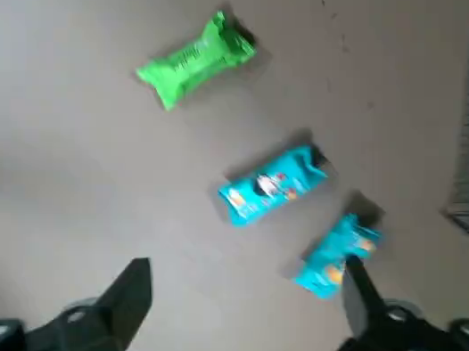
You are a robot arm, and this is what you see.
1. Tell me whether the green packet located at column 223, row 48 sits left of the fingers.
yes
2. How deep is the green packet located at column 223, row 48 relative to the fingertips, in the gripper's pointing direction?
about 23.9 centimeters
